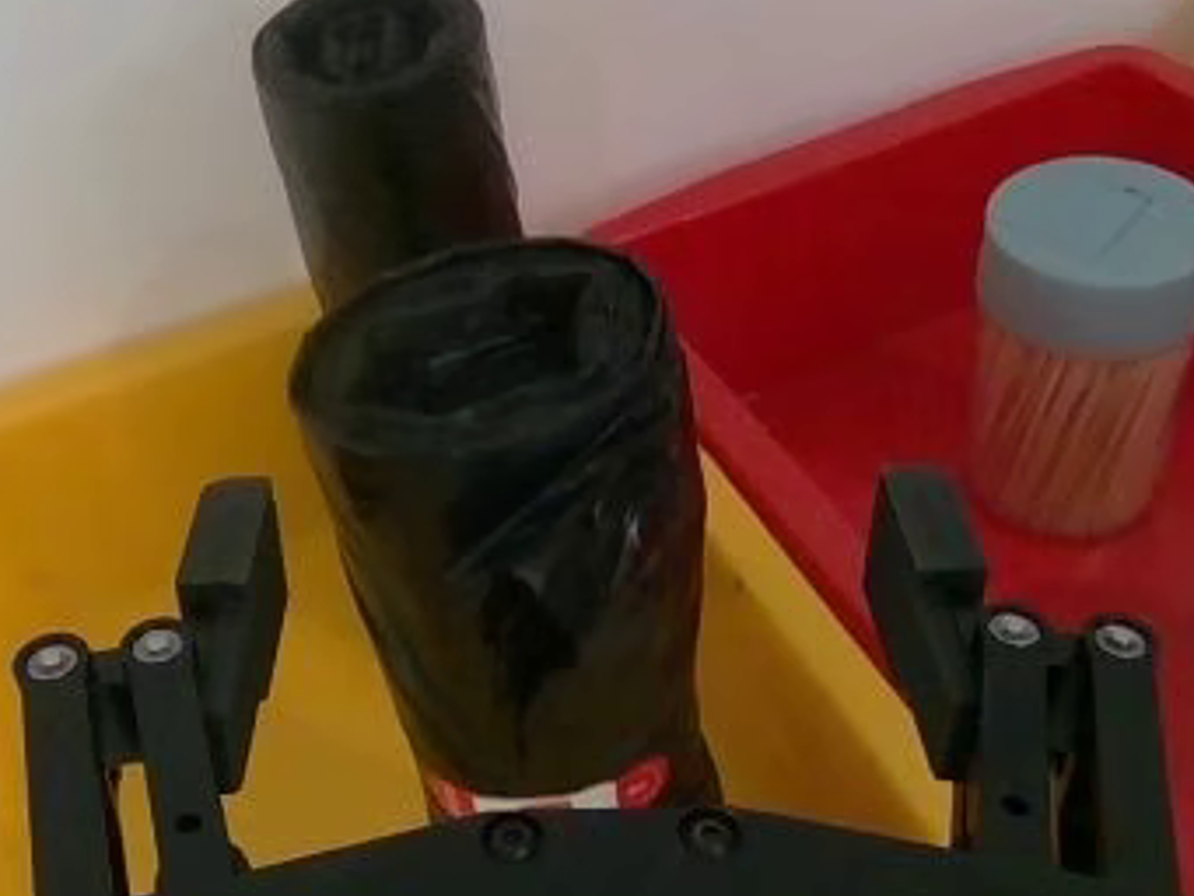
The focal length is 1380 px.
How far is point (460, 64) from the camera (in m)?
0.235
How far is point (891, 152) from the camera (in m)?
0.373
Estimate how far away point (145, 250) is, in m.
0.313
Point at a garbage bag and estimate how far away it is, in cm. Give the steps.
Location: (491, 407)
Endpoints: (343, 559), (700, 508)
Size in the image = √((700 − 343)² + (559 − 508)²) = 361 px
True size ≈ 4.5 cm
Distance = focal length × true size / size in the image = 1380 × 4.5 / 361 = 17.2 cm
